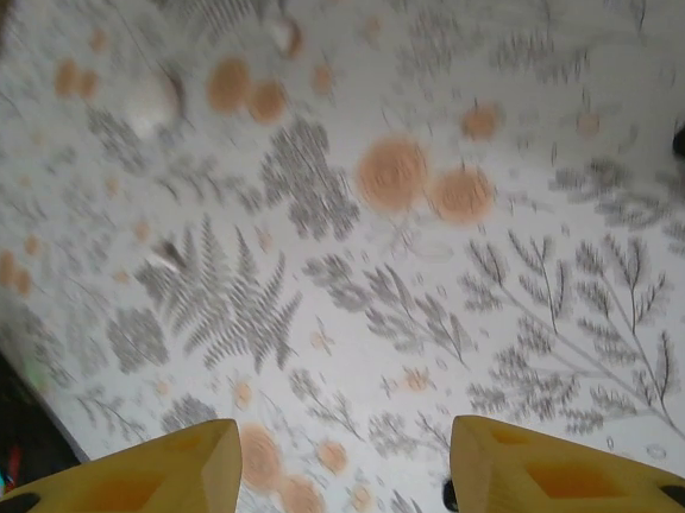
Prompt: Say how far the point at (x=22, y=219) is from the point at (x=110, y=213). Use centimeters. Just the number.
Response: 15

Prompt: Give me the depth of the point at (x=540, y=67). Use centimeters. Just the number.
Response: 22

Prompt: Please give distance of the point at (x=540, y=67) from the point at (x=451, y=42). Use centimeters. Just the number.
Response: 5

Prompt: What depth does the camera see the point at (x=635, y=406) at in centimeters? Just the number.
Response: 19

